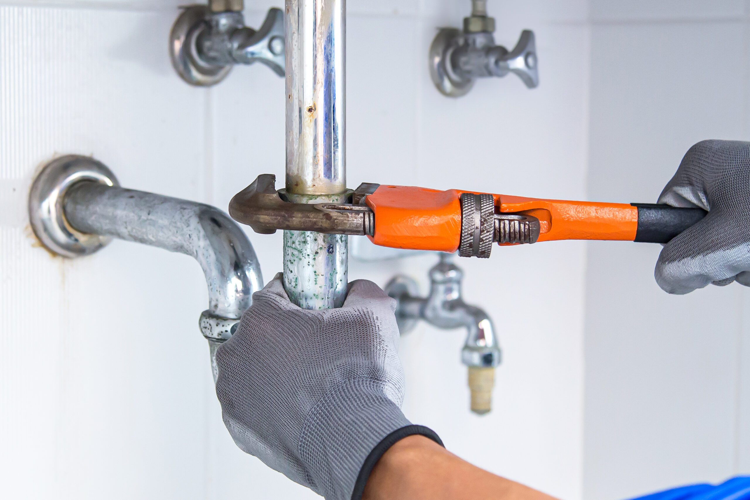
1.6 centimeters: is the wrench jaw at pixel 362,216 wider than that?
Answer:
yes
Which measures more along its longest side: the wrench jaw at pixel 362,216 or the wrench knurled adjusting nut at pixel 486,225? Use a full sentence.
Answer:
In actual size, the bigger of the wrench knurled adjusting nut at pixel 486,225 and the wrench jaw at pixel 362,216 is the wrench jaw.
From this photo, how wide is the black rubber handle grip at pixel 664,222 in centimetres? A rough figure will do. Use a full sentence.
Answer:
For the black rubber handle grip at pixel 664,222, the width is 2 centimeters.
